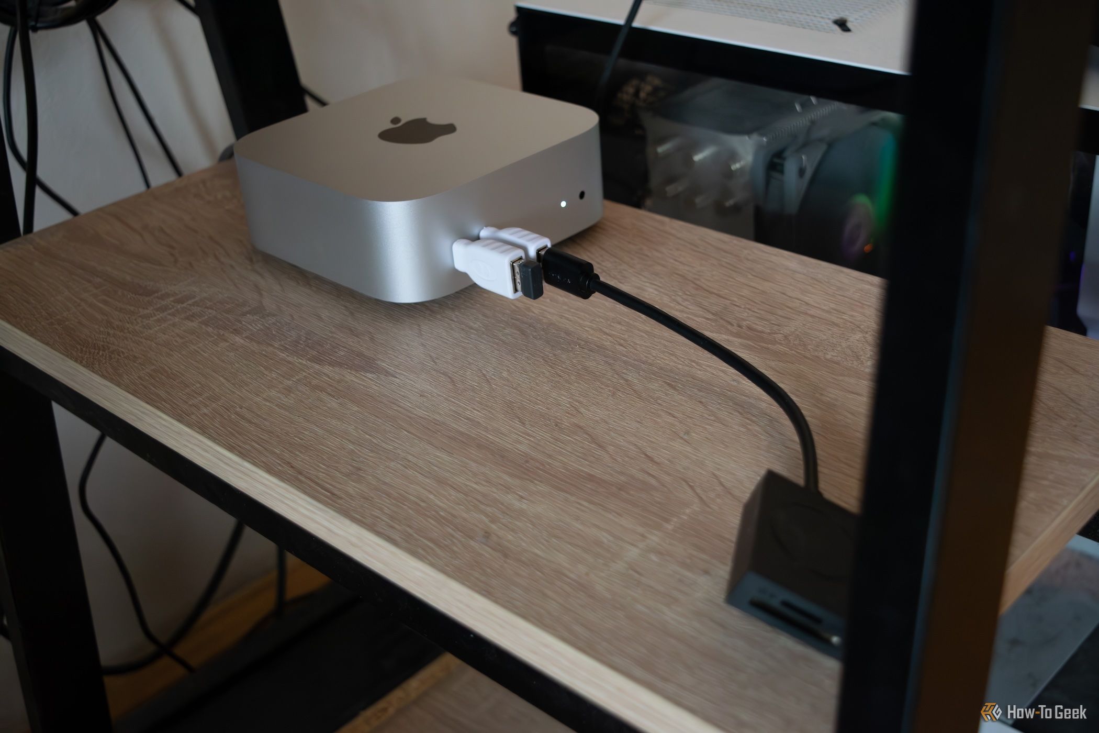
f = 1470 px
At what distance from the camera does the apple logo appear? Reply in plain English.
Estimated at 66.7cm.
